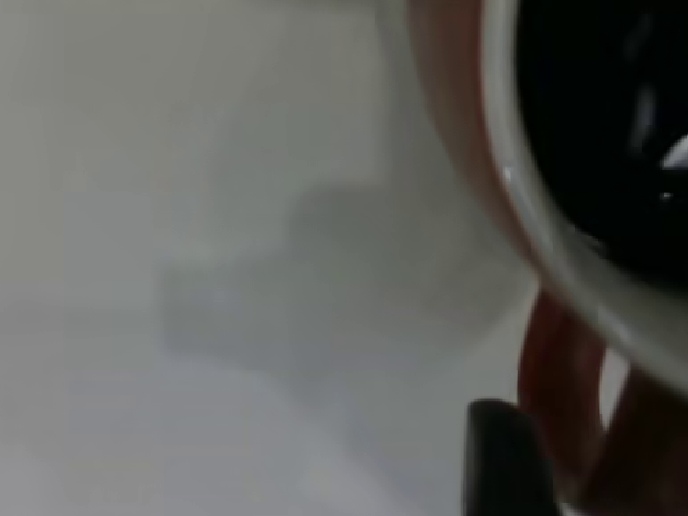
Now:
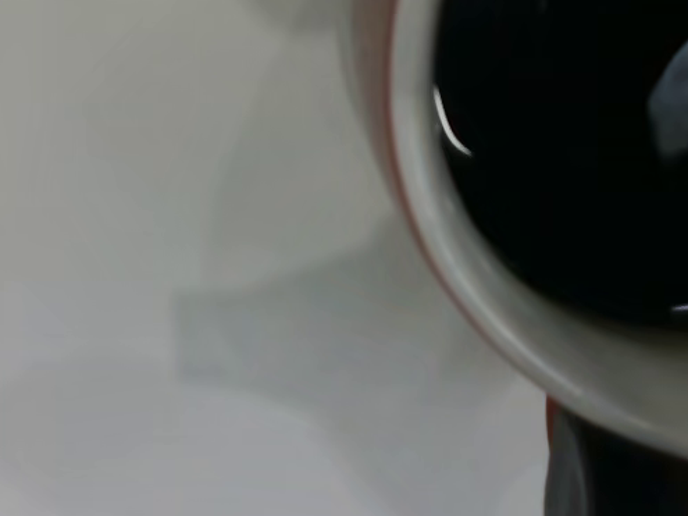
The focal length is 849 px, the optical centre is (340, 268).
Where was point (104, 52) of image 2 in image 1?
out of view
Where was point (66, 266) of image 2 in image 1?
out of view
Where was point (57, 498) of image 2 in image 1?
[272, 160]
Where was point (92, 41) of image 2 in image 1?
out of view
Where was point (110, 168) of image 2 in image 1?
out of view
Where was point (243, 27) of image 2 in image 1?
out of view
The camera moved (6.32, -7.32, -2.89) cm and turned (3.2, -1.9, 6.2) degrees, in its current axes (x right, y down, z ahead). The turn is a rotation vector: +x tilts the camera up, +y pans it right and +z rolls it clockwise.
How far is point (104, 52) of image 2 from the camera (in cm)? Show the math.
Match in image 1: out of view, so can't triangulate
Depth by eye ~ 18.6 cm
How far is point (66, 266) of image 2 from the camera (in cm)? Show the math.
Match in image 1: out of view, so can't triangulate
Depth by eye ~ 20.4 cm
